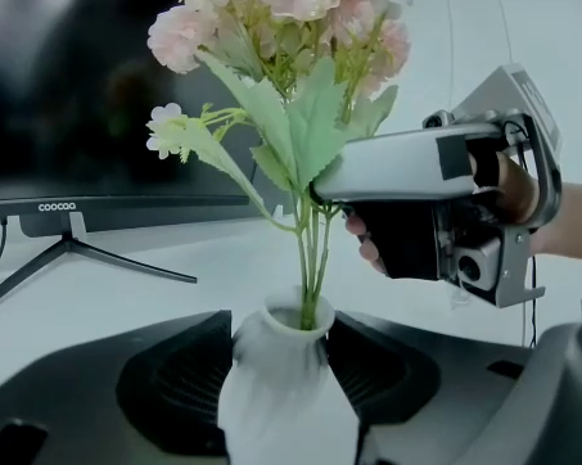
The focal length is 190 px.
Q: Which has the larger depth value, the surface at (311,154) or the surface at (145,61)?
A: surface at (145,61)
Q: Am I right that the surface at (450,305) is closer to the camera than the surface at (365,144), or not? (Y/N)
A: N
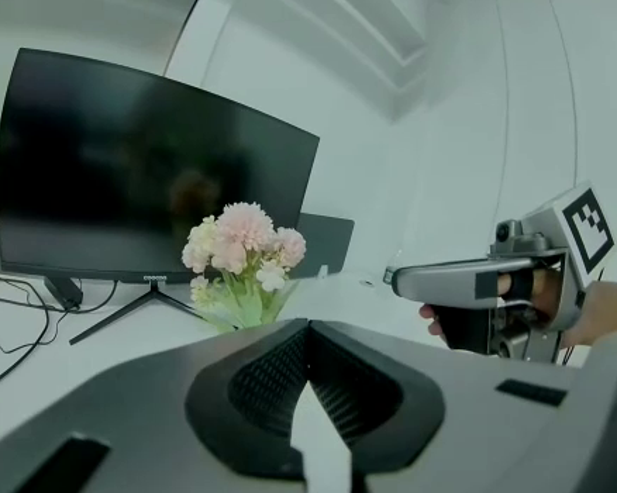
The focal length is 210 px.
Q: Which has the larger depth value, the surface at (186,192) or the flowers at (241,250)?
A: surface at (186,192)
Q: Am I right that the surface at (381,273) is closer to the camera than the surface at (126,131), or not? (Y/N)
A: N
